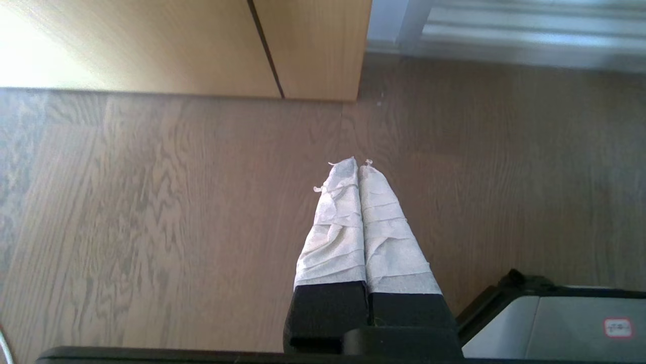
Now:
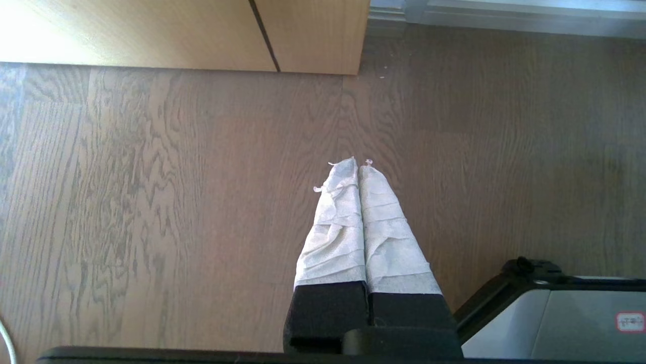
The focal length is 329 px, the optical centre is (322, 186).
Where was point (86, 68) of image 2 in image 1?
[104, 94]
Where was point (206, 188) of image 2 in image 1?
[211, 206]
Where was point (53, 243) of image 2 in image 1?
[61, 259]
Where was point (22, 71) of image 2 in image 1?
[44, 95]
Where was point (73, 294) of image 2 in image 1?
[77, 310]
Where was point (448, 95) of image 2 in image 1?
[441, 120]
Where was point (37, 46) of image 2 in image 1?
[62, 73]
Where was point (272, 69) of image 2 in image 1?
[277, 94]
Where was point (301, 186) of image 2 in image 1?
[302, 204]
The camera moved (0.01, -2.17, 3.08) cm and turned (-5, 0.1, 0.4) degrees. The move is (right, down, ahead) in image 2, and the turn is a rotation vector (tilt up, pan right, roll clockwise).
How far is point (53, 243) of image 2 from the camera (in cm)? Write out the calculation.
Same point in image 1: (61, 259)
Lens distortion: small
With the camera's turn undone = (61, 259) rotated by (5, -0.1, -0.4) degrees = (65, 231)
Shift in x = 65 - 53 = 12 px
Pixels from centre = 65 - 322 = -257 px
Depth = (focal length × move right - pixels from centre × move ahead) / shift = (329 × 0.01 - (-257) × 3.08) / 12 = (3.29 - (-791.56)) / 12 = 794.85 / 12 = 66.2 cm
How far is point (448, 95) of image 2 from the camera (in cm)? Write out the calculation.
Same point in image 1: (441, 120)
Lens distortion: small
With the camera's turn undone = (441, 120) rotated by (5, -0.1, -0.4) degrees = (442, 89)
Shift in x = 442 - 448 = -6 px, too small to triangulate
Depth ≈ 64.9 cm
